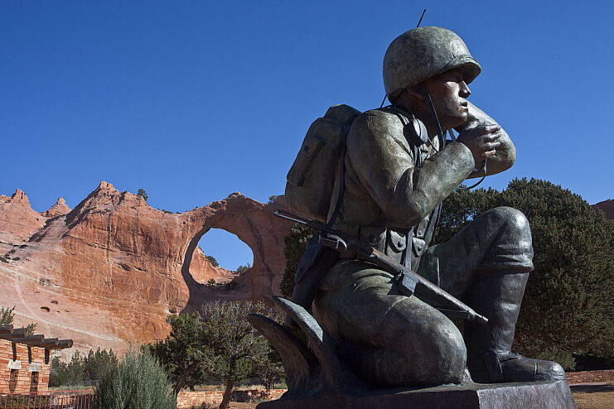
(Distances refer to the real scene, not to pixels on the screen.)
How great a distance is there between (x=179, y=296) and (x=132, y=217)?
269 inches

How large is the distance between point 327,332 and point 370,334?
343 millimetres

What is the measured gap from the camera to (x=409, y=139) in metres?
2.68

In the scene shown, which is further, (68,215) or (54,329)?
(68,215)

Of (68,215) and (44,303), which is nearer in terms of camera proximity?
(44,303)

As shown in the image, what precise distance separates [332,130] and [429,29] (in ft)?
2.19

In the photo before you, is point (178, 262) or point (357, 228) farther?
point (178, 262)

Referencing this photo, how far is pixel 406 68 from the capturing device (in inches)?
107

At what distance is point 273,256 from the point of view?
4319cm

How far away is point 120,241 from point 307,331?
136ft

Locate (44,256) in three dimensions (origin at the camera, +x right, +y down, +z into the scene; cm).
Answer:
(-1791, 353, 3866)

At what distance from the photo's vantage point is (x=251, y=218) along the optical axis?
43594 mm

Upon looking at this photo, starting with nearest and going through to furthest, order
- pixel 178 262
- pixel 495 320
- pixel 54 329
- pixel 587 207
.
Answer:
pixel 495 320
pixel 587 207
pixel 54 329
pixel 178 262

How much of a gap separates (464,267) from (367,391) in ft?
2.62

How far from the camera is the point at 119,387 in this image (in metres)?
11.7

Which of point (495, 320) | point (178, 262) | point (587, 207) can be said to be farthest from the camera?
point (178, 262)

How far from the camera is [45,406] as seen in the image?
15.2 metres

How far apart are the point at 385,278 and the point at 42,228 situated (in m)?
46.3

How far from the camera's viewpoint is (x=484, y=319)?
2.45m

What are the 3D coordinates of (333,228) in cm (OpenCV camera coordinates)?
(12, 11, 263)

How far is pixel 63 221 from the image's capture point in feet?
142

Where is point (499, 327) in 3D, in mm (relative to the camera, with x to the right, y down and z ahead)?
(857, 549, 2527)

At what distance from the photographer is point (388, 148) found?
8.12 feet
